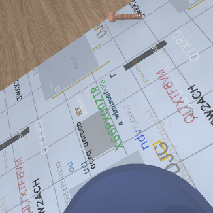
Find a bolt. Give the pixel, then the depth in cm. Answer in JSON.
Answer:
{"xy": [123, 16], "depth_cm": 26.1}

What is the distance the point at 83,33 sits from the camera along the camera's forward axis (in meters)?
1.672

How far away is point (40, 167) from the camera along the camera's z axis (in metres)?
0.245

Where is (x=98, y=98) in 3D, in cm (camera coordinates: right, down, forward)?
(-0.7, -0.8, 24.3)

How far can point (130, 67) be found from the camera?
0.240 metres

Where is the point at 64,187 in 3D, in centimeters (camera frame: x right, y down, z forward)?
(-3.7, 7.2, 22.4)

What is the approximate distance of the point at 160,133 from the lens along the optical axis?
20.0cm

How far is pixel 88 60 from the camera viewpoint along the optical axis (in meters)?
0.270

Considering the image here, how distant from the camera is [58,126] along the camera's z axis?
254 mm

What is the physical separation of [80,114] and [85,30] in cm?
152.8

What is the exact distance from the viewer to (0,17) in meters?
2.245

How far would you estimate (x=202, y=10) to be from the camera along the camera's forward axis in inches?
8.89
